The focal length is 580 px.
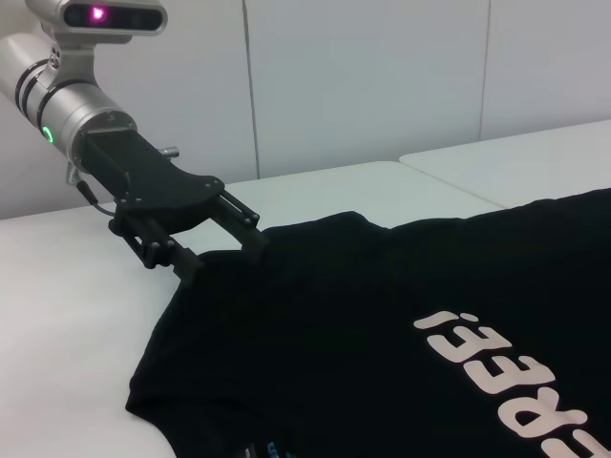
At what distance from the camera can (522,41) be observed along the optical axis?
93.8 centimetres

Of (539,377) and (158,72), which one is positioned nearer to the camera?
(539,377)

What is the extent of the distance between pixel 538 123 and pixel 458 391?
774 millimetres

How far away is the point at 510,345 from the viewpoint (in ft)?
1.34

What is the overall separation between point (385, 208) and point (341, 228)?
3.91 inches

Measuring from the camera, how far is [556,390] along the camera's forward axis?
0.36m

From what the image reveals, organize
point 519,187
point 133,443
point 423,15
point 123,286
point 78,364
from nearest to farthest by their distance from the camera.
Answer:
point 133,443 → point 78,364 → point 123,286 → point 519,187 → point 423,15

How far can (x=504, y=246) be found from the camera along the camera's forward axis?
56.4cm

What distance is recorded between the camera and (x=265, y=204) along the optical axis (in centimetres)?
72.1

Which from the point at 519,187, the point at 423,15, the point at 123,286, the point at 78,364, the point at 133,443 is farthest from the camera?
the point at 423,15

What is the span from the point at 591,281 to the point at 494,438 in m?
0.23

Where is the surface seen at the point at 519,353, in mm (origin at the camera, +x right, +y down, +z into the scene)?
(144, 85, 401)

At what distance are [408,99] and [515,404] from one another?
63.7 centimetres

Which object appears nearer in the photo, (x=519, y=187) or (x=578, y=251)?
(x=578, y=251)

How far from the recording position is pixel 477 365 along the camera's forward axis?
38.9 centimetres

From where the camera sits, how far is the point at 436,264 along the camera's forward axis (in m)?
0.53

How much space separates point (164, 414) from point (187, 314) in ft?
0.39

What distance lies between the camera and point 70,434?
1.144 feet

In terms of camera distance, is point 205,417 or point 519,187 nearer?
point 205,417

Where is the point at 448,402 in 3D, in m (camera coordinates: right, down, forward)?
(0.084, 0.105, 0.357)

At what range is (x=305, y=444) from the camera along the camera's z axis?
32.9 centimetres

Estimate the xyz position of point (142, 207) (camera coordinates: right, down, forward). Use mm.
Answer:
(-116, -16, 399)

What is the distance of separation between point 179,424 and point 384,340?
156 millimetres
